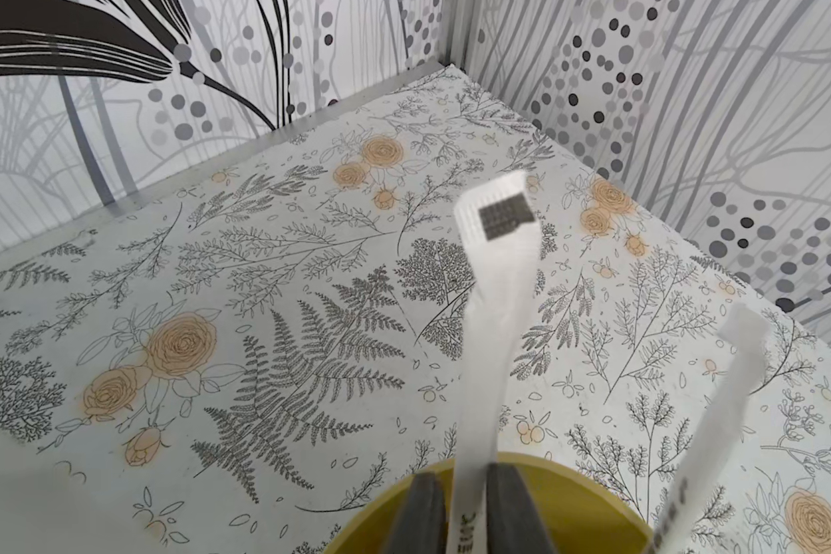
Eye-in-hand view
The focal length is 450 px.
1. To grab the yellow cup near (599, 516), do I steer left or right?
right
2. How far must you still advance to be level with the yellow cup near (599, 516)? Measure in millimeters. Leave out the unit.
14
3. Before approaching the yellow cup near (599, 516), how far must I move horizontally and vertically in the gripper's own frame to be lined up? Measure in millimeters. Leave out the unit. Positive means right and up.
(38, -32)
